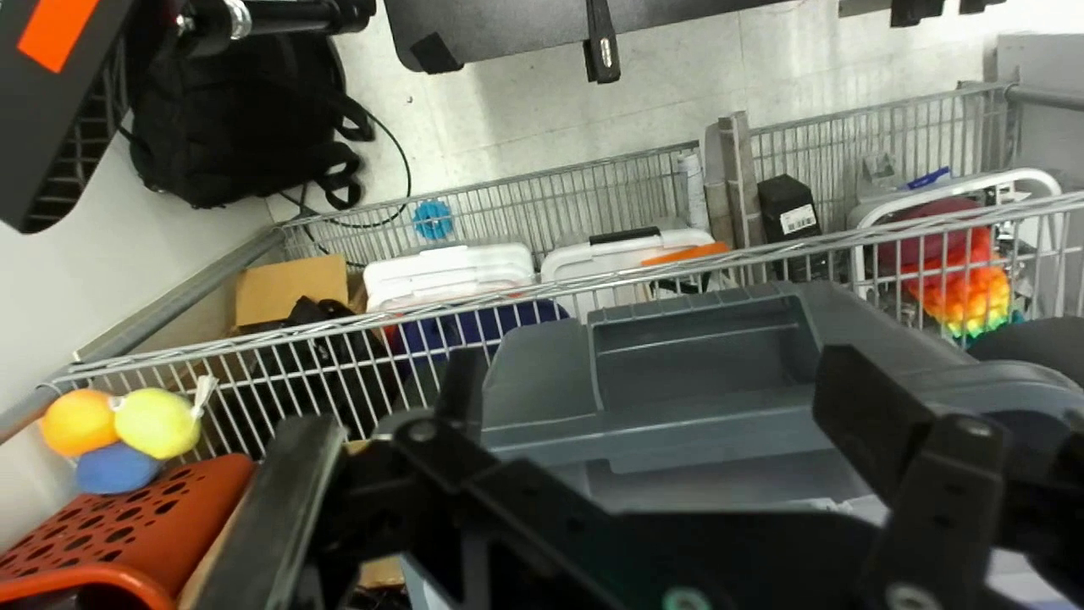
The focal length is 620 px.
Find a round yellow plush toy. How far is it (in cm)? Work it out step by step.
Location: (156, 422)
Edges: (118, 404), (197, 440)
Size in pixels = √((197 − 118)² + (440 − 404)²) = 87 px
Physical size ≈ 8.7 cm
Distance = focal length × physical size / size in pixels = 620 × 8.7 / 87 = 62.0 cm
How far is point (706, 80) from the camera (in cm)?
115.1
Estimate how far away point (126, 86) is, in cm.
24.6
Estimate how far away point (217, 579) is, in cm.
8.0
